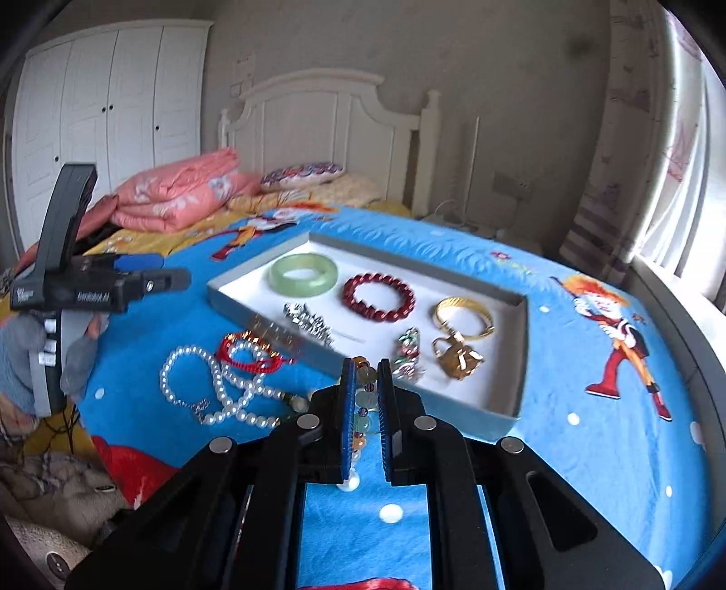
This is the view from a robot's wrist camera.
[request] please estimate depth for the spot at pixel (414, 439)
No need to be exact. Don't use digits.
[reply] seven centimetres
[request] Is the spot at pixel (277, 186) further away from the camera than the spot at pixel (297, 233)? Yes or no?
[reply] yes
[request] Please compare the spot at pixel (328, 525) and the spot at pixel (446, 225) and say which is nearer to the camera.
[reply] the spot at pixel (328, 525)
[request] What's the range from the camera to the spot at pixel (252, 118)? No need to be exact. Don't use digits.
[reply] one hundred thirty-nine centimetres
